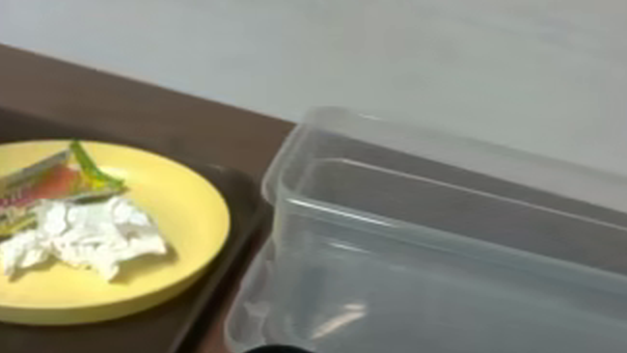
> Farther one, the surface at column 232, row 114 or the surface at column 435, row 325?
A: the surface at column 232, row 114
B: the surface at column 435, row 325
A
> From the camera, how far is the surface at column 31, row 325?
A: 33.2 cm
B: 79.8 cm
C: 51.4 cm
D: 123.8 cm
A
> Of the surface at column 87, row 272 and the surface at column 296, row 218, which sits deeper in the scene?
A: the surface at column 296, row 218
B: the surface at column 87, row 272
B
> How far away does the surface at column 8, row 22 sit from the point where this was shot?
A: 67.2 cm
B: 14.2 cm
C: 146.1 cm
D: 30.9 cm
A
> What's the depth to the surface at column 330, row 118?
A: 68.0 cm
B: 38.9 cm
B
